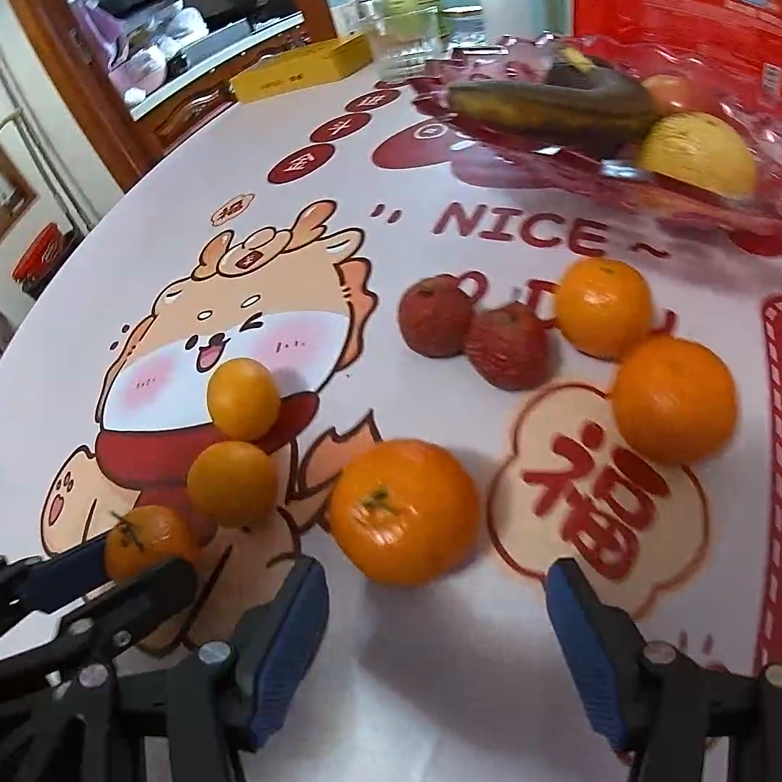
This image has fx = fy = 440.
Let me know whether the large mandarin exceeds 3 inches in width. (Y/N)
=> N
From the camera, how far is the dark banana?
=> About 5.2 inches
